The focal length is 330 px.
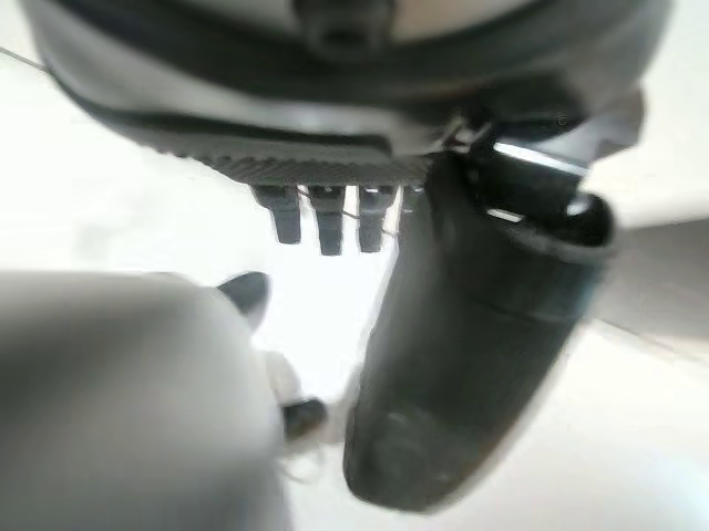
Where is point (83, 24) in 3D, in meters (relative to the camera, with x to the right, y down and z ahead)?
(-0.037, -0.033, 0.043)

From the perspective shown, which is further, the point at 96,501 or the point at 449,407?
the point at 96,501

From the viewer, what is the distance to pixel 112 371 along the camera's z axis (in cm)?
15.5

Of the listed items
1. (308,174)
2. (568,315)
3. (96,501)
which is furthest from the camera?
(96,501)

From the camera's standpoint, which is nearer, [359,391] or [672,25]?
[359,391]

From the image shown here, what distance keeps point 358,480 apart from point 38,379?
5.30 inches

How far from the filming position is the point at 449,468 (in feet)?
0.24

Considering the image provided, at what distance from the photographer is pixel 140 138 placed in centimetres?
6.1

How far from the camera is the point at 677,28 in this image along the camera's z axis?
13.0 centimetres

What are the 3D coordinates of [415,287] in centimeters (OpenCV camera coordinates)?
(0.8, 0.1, 6.0)

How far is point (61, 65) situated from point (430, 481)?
102 millimetres

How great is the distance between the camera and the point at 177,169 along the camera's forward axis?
56.8cm

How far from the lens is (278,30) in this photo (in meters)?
0.04

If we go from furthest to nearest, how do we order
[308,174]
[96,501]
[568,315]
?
[96,501] → [308,174] → [568,315]

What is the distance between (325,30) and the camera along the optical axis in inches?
1.56

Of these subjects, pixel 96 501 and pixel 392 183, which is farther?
pixel 96 501

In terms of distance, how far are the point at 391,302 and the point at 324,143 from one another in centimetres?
3.3

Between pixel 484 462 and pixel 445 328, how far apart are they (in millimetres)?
38

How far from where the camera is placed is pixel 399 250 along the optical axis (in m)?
0.07

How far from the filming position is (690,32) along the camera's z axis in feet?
0.43

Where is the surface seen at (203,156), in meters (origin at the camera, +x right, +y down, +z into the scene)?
(-0.033, -0.024, 0.066)

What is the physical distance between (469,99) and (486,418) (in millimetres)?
54

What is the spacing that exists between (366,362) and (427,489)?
0.03 m
